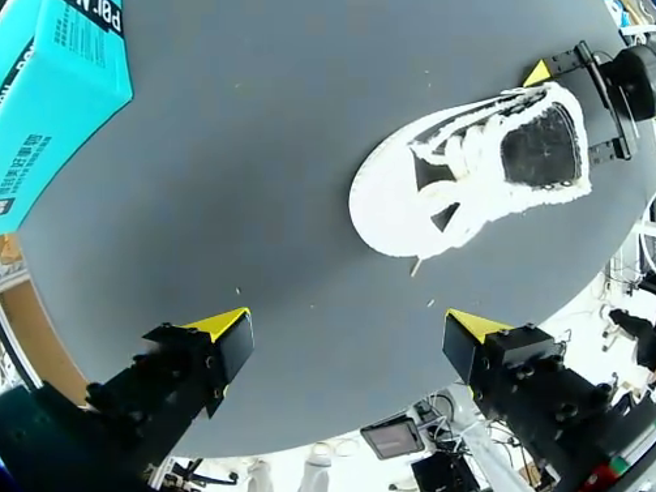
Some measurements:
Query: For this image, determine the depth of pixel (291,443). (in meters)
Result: Pixel (291,443) sits about 0.300 m away.
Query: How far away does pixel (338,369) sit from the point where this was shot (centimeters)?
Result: It's 27.0 cm away.
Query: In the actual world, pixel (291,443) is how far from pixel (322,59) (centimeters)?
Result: My estimate is 44.2 cm.
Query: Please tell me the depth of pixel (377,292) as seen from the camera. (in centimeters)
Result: About 25.0 cm.
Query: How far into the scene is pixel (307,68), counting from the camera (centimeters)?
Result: Maybe 20.3 cm.
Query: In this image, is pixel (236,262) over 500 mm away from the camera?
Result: No
